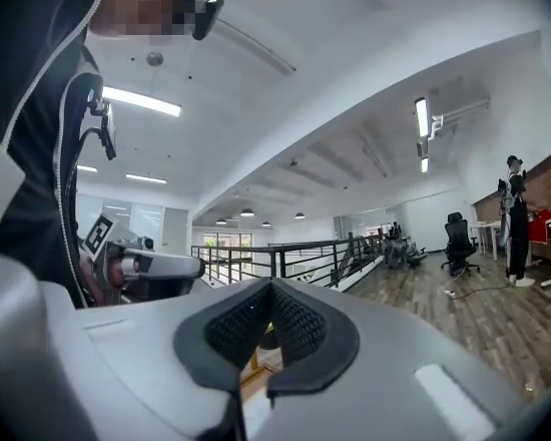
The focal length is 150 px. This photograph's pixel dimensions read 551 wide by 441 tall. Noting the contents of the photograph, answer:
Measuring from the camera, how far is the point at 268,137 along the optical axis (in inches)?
78.68

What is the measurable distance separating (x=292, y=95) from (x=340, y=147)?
2.576m

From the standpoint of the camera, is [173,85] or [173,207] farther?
[173,207]

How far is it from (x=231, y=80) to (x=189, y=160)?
3.035m

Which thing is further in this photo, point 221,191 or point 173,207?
point 173,207

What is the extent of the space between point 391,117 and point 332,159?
6.829ft

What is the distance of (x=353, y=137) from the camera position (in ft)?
10.528

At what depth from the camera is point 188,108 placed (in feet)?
7.339

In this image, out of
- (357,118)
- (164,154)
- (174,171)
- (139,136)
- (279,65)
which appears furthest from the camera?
(174,171)

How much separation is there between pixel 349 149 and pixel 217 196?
12.354 ft

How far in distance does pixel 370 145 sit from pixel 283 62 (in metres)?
3.174

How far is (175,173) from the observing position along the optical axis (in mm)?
4772

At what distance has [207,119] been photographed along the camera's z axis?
2.603 meters

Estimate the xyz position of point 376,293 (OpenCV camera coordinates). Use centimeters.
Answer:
(177.6, 133.4, 232.1)

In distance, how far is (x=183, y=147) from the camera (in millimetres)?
3442

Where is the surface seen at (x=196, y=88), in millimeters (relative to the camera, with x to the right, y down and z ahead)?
(-1376, -2238, 1842)

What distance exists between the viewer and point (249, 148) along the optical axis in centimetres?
244.0

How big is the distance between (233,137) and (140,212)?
405.0cm

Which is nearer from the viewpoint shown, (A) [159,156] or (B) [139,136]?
(B) [139,136]

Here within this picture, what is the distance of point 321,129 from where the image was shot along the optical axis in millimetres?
1325

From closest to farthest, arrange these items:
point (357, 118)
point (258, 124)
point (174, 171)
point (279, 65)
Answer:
point (357, 118) < point (279, 65) < point (258, 124) < point (174, 171)

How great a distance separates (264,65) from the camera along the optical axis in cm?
149.9

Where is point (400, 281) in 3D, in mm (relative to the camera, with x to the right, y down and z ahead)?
(2558, 1322, 2552)
